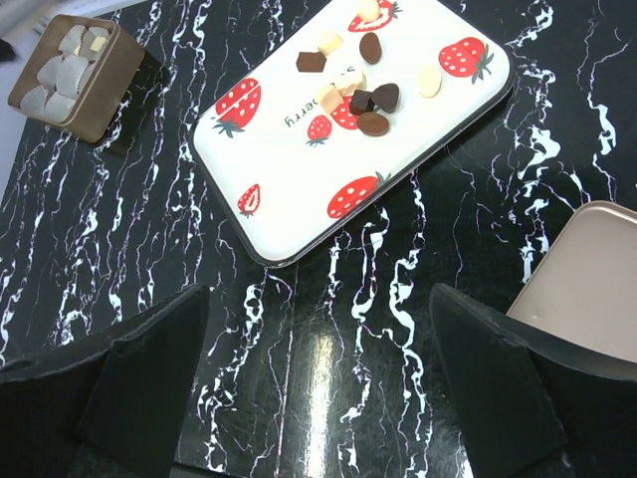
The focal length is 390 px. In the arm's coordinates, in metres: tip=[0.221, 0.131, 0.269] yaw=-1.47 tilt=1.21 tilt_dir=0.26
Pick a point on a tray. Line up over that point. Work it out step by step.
Tray: at (299, 169)
Spot straight below the gripper: (421, 339)
Offset right in the picture ≈ -0.127 m
Offset up in the picture ≈ 0.202 m
Picture right, in the arm's axes = (cos(yaw), sin(yaw)) = (cos(-1.47), sin(-1.47)) = (0.101, -0.995)
Picture up, in the arm's axes = (-sin(yaw), cos(yaw)) = (0.995, 0.101)
Move = offset right × picture right + offset up × picture up = -0.127 × (0.101, -0.995) + 0.202 × (0.995, 0.101) = (0.188, 0.147) m
New position = tip + move = (0.221, 0.131) + (0.188, 0.147) = (0.409, 0.278) m
Length of the move = √(0.188² + 0.147²) = 0.239 m
Lined up before moving (within 0.02 m)? 0.239 ≥ 0.02, so no
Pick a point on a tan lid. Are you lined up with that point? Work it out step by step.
Tan lid: at (587, 279)
Spot straight below the gripper: (421, 339)
Offset right in the picture ≈ 0.147 m
Offset up in the picture ≈ 0.045 m
Picture right, in the arm's axes = (cos(yaw), sin(yaw)) = (cos(-1.47), sin(-1.47)) = (0.101, -0.995)
Picture up, in the arm's axes = (-sin(yaw), cos(yaw)) = (0.995, 0.101)
Move = offset right × picture right + offset up × picture up = 0.147 × (0.101, -0.995) + 0.045 × (0.995, 0.101) = (0.060, -0.142) m
New position = tip + move = (0.221, 0.131) + (0.060, -0.142) = (0.281, -0.011) m
Length of the move = √(0.060² + (-0.142)²) = 0.154 m
Lined up (within 0.02 m)? 0.154 ≥ 0.02, so no
